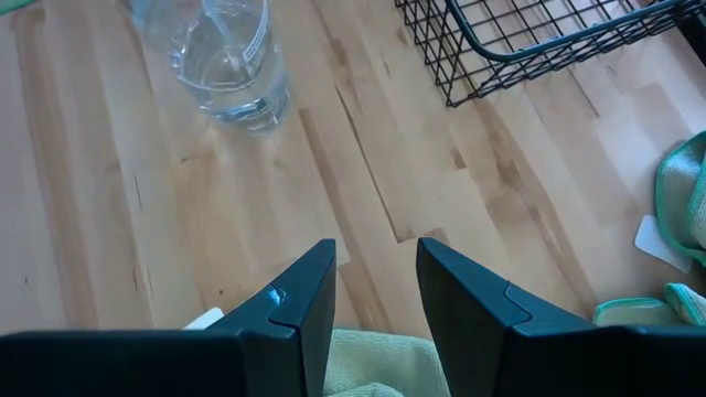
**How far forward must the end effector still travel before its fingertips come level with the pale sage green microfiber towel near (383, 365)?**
Approx. 4.9 in.

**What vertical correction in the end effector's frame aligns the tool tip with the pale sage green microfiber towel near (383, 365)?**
6.7 in down.

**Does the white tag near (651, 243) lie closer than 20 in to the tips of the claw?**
Yes.

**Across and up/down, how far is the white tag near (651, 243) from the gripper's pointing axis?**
10.1 in right, then 3.7 in down.

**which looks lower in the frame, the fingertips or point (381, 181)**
The fingertips.

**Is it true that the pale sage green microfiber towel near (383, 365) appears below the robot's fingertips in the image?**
Yes.

